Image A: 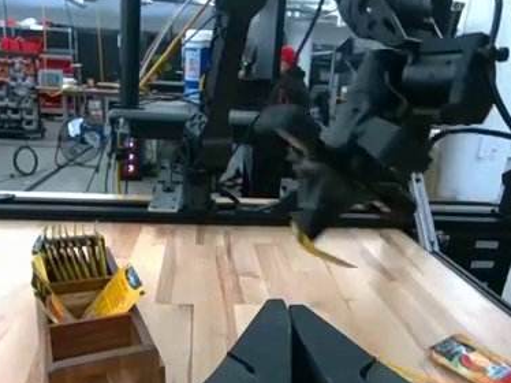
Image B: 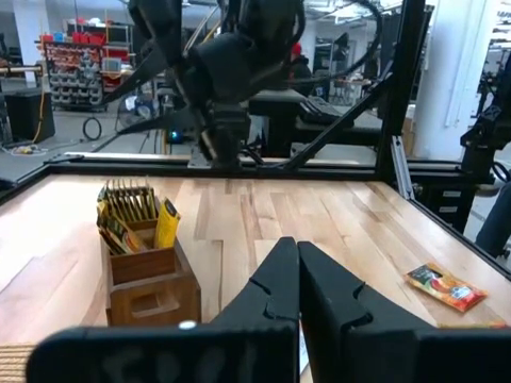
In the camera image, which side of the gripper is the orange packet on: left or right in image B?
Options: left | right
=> right
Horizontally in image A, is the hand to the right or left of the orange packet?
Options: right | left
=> left
